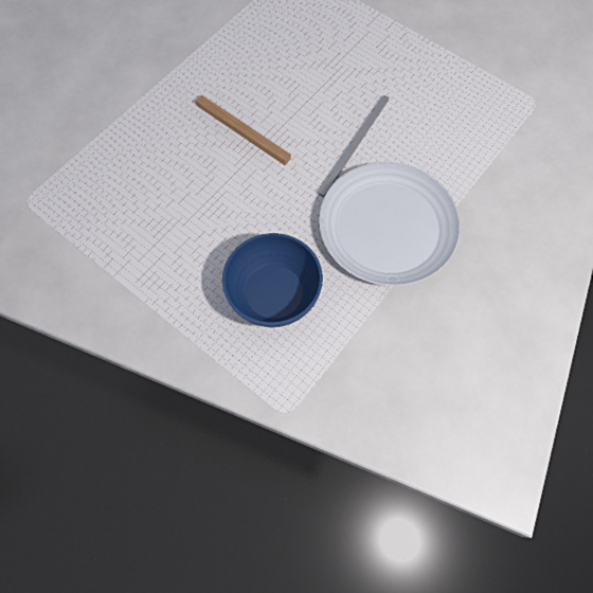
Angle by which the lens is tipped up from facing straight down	22 deg
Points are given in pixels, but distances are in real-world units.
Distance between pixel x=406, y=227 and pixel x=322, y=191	117 mm
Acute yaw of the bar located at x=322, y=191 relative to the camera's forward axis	31 deg
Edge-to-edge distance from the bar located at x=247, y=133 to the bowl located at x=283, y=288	131 mm
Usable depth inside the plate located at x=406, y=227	15 mm
